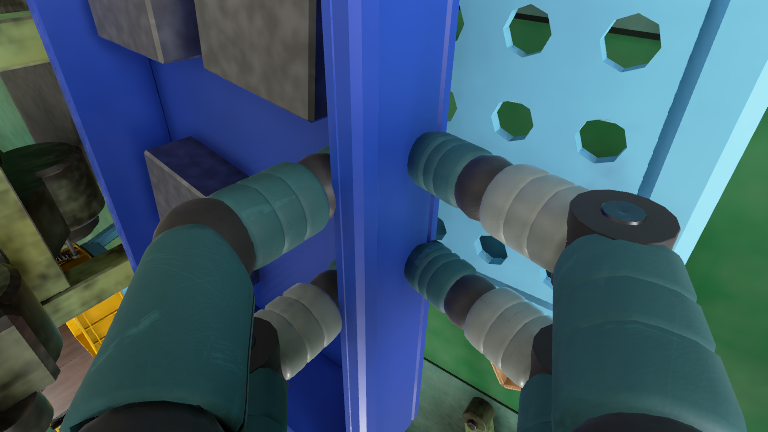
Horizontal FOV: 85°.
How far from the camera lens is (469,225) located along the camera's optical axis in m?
0.187

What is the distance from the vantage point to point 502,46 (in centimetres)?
14.1

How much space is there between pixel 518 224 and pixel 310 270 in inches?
5.06

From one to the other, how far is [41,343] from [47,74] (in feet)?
2.409

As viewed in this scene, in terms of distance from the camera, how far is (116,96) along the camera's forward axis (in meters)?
0.201

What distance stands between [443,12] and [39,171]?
4.438ft

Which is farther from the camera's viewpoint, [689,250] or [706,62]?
[689,250]

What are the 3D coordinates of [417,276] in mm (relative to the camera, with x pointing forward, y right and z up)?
(127, 10, -18)

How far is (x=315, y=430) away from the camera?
18.7 centimetres

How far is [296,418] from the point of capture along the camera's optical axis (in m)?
0.192

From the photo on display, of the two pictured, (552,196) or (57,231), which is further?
(57,231)

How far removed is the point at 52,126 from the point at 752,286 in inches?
67.82

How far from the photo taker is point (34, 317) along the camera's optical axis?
786 mm

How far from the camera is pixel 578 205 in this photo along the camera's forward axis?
0.077 m

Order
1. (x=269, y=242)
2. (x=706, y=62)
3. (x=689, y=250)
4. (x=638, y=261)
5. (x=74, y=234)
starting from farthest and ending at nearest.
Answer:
(x=74, y=234) → (x=689, y=250) → (x=706, y=62) → (x=269, y=242) → (x=638, y=261)

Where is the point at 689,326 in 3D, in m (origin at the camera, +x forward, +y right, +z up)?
(0.053, 0.038, -0.014)

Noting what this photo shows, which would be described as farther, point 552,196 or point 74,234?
point 74,234

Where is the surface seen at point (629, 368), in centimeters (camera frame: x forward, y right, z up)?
(4.8, 2.8, -1.7)

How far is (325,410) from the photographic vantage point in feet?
0.641

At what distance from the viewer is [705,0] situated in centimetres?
10.6

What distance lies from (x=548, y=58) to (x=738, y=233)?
0.540 m

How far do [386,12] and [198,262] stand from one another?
2.34 inches

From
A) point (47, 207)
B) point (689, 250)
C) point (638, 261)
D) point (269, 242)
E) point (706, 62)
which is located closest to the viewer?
point (638, 261)
